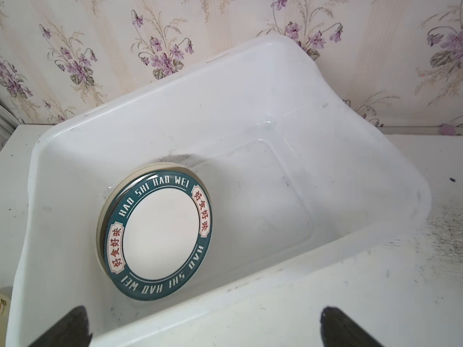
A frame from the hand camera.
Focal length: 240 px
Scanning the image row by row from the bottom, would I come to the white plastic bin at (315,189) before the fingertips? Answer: No.
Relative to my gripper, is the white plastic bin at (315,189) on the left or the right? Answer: It's right for the white plastic bin at (315,189).
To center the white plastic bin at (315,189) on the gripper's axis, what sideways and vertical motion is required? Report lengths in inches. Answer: Shift 7.2 inches to the right and 3.7 inches down.
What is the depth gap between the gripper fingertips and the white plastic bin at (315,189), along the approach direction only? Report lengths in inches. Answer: 10.7 inches in the pointing direction.
